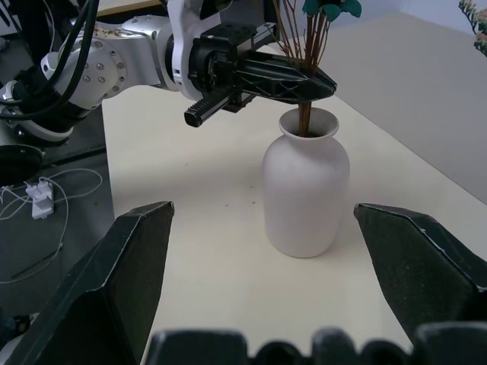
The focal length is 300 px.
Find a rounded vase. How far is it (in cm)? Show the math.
Location: (307, 193)
Edges: (262, 183), (348, 183)
Span in pixels = 348 - 262 = 86 px
Real span ~ 7.5 cm
Distance from the camera = focal length * real span / span in pixels = 300 * 7.5 / 86 = 26.2 cm
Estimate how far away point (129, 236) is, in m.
0.068
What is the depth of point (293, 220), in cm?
27.1
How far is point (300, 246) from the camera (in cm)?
29.5
